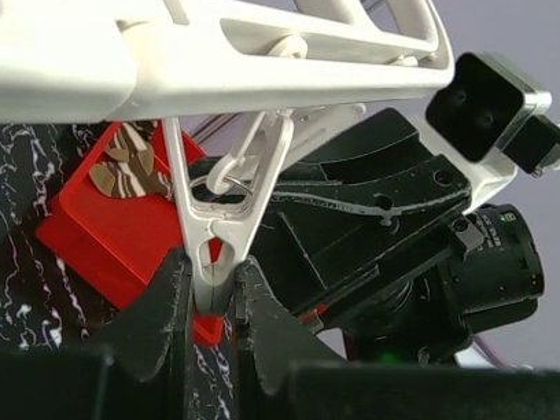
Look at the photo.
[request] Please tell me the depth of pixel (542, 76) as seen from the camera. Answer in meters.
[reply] Approx. 0.896 m.
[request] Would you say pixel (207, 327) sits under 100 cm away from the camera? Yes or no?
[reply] Yes.
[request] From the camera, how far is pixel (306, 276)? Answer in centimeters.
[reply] Approx. 22.6 cm.
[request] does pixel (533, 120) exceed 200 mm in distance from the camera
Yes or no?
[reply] Yes.
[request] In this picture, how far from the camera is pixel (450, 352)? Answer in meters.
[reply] Approx. 0.331 m.
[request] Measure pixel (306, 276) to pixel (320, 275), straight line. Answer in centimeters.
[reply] Approx. 0.6 cm.
